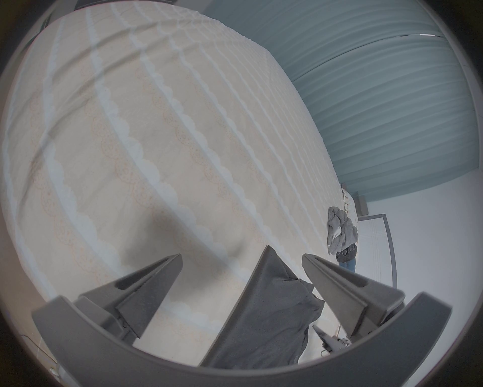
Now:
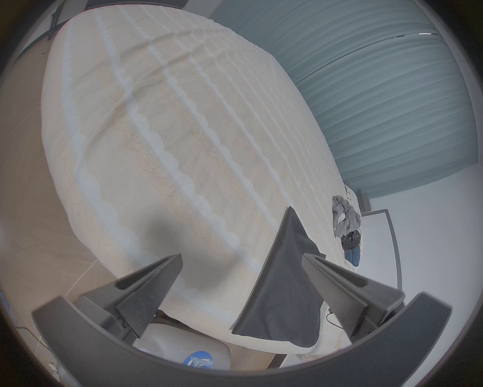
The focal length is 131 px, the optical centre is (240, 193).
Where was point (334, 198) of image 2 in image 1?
[330, 210]
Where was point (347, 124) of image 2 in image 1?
[346, 125]
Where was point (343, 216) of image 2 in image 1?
[339, 231]
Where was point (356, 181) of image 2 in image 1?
[354, 183]
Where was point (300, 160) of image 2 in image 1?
[291, 175]
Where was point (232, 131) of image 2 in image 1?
[184, 155]
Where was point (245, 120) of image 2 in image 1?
[209, 134]
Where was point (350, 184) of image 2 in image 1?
[348, 187]
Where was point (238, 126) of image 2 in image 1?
[195, 146]
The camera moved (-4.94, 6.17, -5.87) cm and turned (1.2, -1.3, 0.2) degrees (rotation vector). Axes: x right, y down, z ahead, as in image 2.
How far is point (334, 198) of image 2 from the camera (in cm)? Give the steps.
Match in image 1: (330, 210)
Lens distortion: too large to triangulate
Depth by eye ≈ 58.5 cm
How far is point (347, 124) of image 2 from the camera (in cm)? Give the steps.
Match in image 1: (346, 125)
Lens distortion: too large to triangulate
Depth by eye ≈ 107.5 cm
